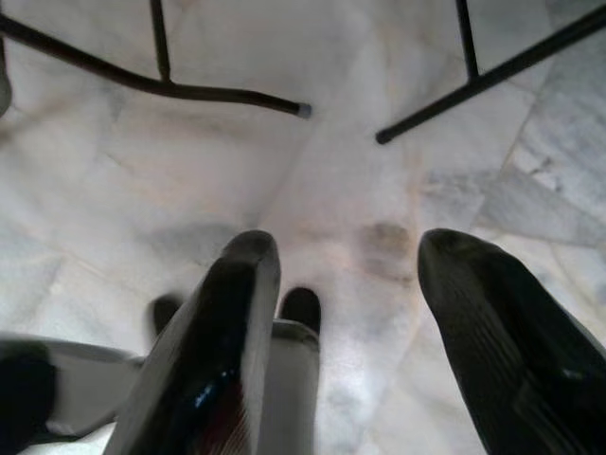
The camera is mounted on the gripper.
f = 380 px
Distance of the spot at (175,195) from the lens? In m, please. A rough figure will do. Use a full sentence.

The estimated depth of the spot at (175,195) from the camera is 0.67 metres.

Is the spot at (304,245) more in the foreground than the spot at (535,291)?

nope

Give me the direct distance from the spot at (535,291) to the spot at (329,409). In m, please. A rough figure will do. Use a full sentence.

From the spot at (535,291) to the spot at (329,409) it is 0.63 metres.

What's the camera's distance to the spot at (406,26)? In m, please. A rough figure will do. Use a full sentence.

The spot at (406,26) appears at a camera distance of 0.68 metres.

i need the depth for the spot at (362,309)
In m, please. A rough figure will do. Use a full sentence.

The distance between the camera and the spot at (362,309) comes out to 0.64 metres.

Estimate the true distance between the spot at (362,309) and the spot at (448,64). In m, please. A rough figure will do. Reply in plain English.

Straight-line distance, the spot at (362,309) to the spot at (448,64): 0.45 metres.

Roughly how far is the spot at (175,195) from the spot at (304,245) in the actual scene? In m, please. A rough figure will do. Use a full sentence.

The Euclidean distance from the spot at (175,195) to the spot at (304,245) measures 0.24 metres.

